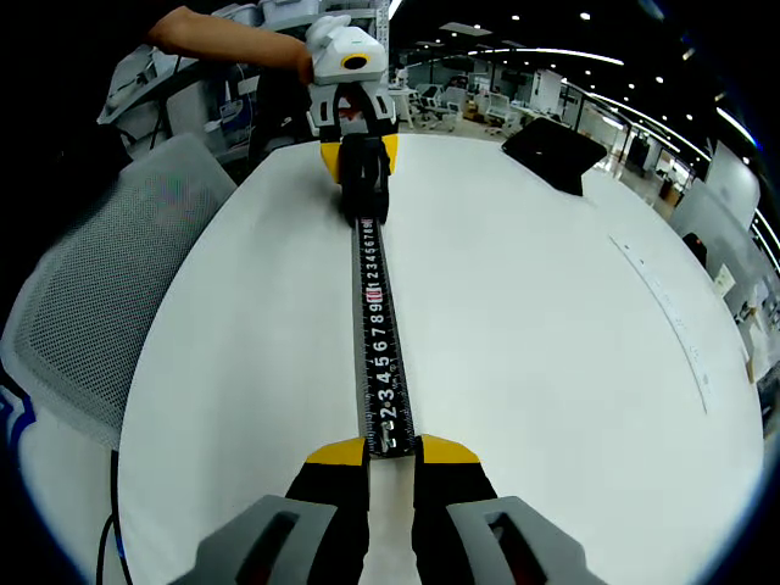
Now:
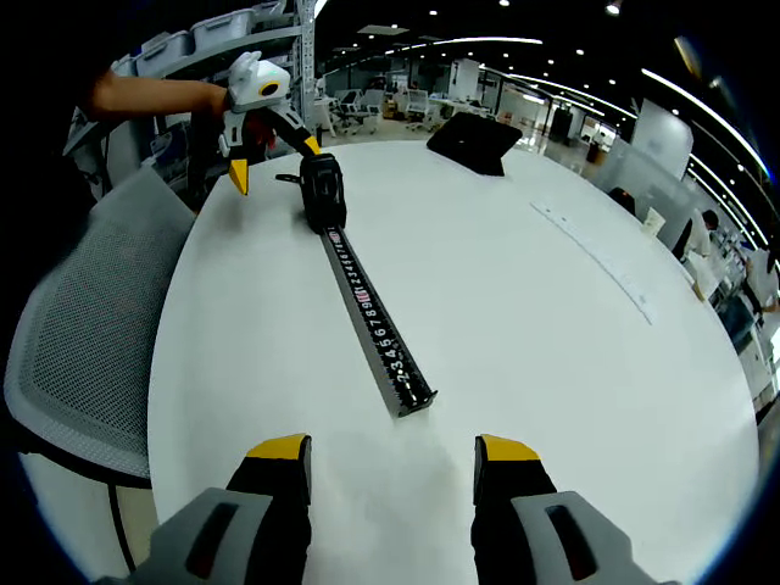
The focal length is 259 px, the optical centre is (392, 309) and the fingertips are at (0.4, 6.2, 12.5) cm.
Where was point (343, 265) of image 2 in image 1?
[363, 254]
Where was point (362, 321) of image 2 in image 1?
[362, 328]
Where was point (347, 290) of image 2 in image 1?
[358, 286]
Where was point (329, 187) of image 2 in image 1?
[367, 170]
